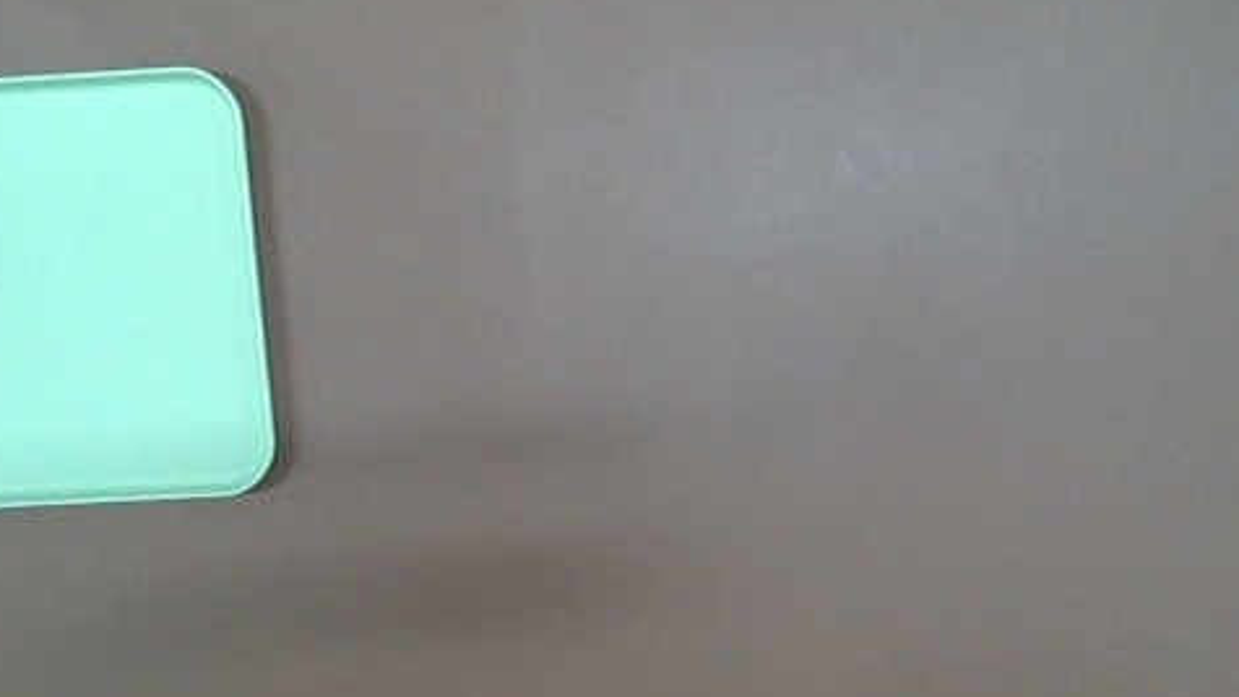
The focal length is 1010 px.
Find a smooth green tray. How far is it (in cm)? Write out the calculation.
Location: (37, 282)
Endpoints: (25, 78), (46, 504)
Size in pixels = √((46 - 25)² + (504 - 78)²) = 427 px
Actual size ≈ 26.7 cm
Distance = focal length · actual size / size in pixels = 1010 · 26.7 / 427 = 63.2 cm
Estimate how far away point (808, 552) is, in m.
0.648
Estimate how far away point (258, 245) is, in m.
0.627
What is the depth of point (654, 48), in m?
0.610
